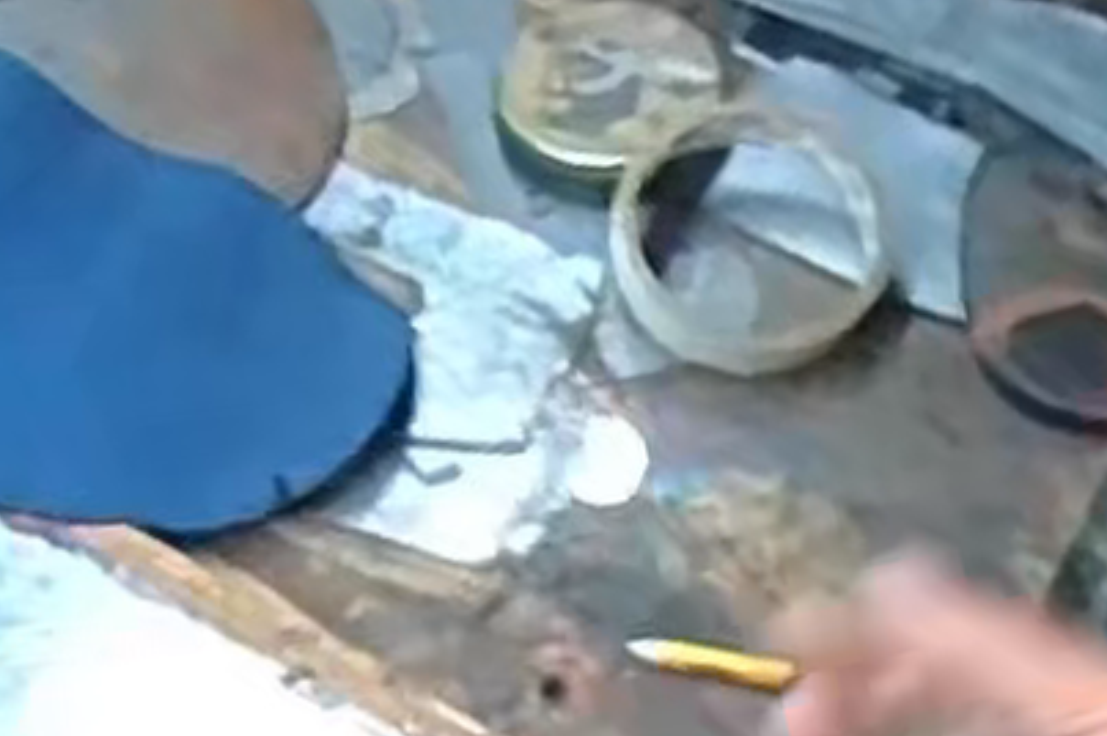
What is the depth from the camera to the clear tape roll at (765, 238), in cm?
69.1
